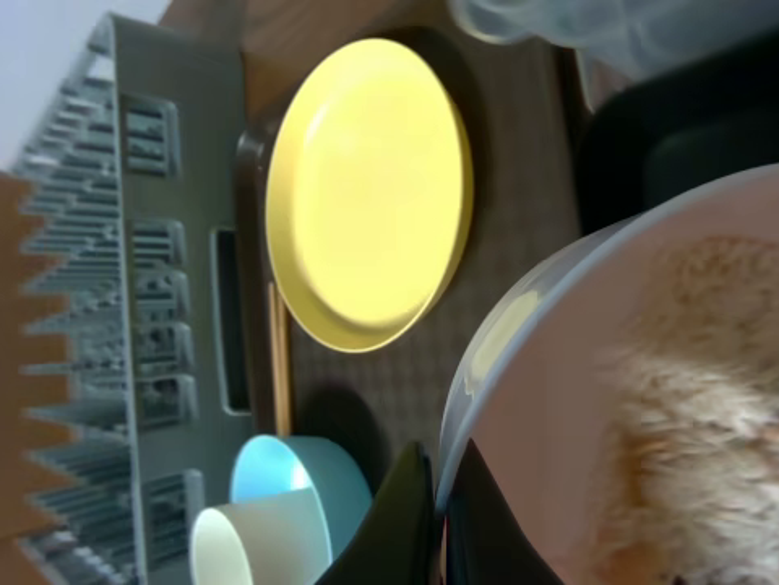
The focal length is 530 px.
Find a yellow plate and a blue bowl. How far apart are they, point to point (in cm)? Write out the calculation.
Yellow plate: pixel (370, 177), depth ≈ 32.3 cm
Blue bowl: pixel (279, 460), depth ≈ 35.2 cm
Offset across the image ≈ 19.4 cm
Depth offset = 35.2 − 32.3 = 2.9 cm
Distance = √(offset across the image² + depth offset²) = √(19.4² + 2.9²) = 19.6 cm
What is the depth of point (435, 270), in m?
0.286
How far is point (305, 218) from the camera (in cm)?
36.8
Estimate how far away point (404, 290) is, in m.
0.304
